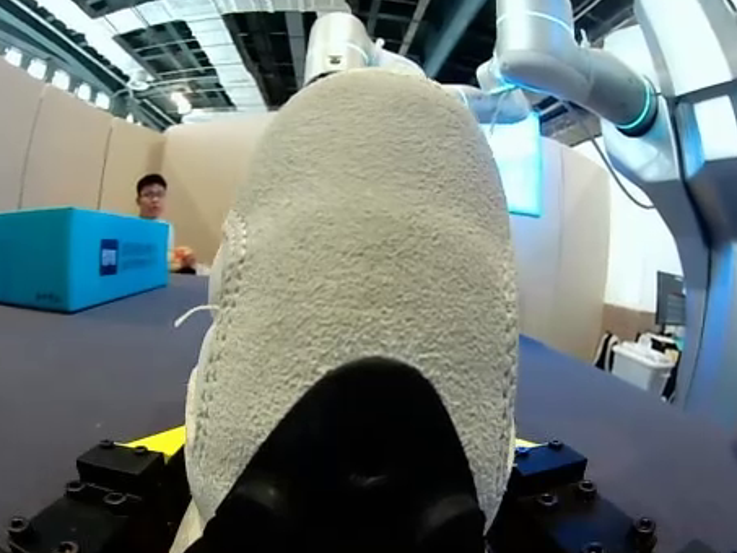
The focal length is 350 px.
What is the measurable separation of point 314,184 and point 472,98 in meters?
0.782

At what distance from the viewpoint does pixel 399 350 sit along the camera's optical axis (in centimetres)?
5.2

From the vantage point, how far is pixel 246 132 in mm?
2343

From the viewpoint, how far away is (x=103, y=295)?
1.325 feet

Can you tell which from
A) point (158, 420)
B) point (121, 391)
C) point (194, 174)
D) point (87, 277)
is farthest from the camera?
point (194, 174)

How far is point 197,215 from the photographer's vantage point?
2336 millimetres

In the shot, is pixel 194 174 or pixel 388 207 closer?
pixel 388 207

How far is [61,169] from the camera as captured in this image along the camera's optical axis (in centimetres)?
146.9

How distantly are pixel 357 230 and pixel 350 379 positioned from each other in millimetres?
23

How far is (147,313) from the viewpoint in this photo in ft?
1.301

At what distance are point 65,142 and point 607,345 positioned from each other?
4263mm

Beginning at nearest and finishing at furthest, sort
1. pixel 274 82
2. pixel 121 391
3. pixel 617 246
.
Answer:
1. pixel 121 391
2. pixel 617 246
3. pixel 274 82

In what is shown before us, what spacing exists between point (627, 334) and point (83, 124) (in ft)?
14.358

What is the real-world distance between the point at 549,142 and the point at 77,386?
2945mm

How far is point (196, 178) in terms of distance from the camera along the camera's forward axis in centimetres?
233.5

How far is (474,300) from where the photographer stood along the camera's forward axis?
0.057 m

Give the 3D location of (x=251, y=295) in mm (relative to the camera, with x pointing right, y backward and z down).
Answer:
(-20, -55, 3)

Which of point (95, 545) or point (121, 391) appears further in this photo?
point (121, 391)

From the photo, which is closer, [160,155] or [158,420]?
[158,420]

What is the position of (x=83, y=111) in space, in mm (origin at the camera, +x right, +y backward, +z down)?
(-1877, -1531, -1181)

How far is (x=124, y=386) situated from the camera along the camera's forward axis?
17.9 cm

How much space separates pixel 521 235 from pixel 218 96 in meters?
5.201

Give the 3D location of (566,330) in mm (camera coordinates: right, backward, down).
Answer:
(1649, -2478, 419)
